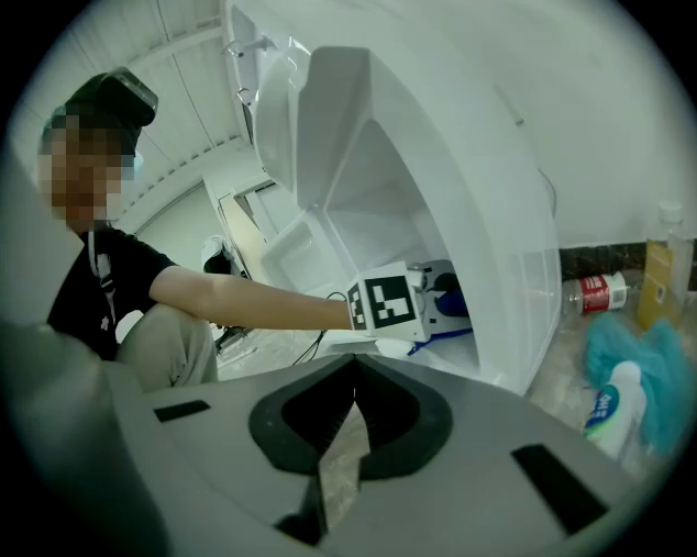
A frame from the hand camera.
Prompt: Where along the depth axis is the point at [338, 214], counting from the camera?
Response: 12.6 inches

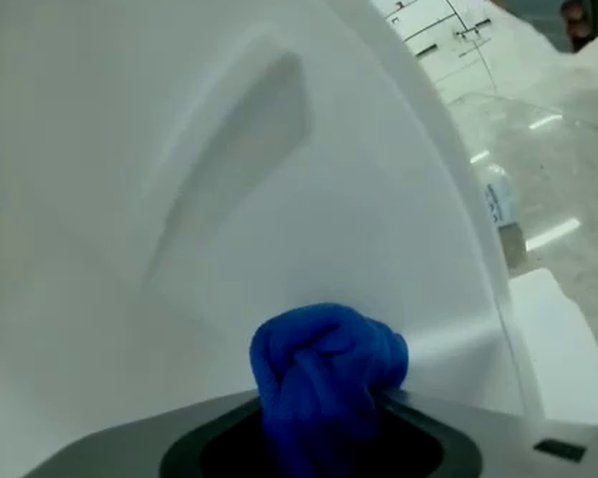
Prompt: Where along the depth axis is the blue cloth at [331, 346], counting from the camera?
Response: 3.0 inches

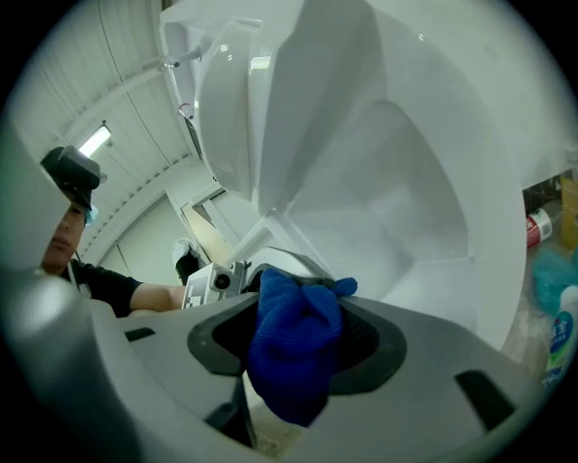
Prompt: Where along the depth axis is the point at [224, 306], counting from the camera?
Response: 3.1 inches

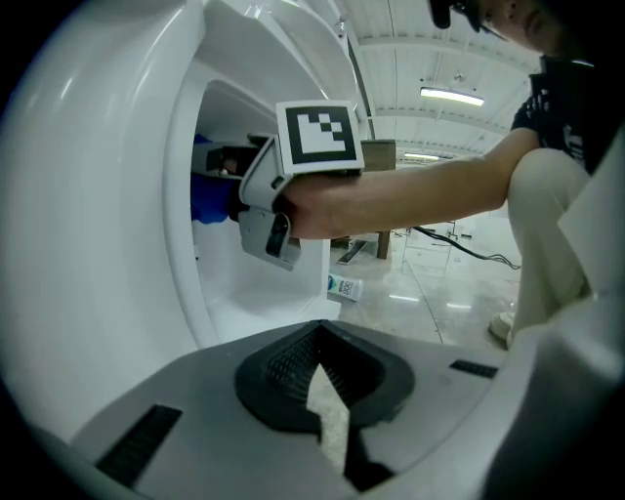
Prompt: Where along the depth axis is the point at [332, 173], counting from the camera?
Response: 4.6 inches

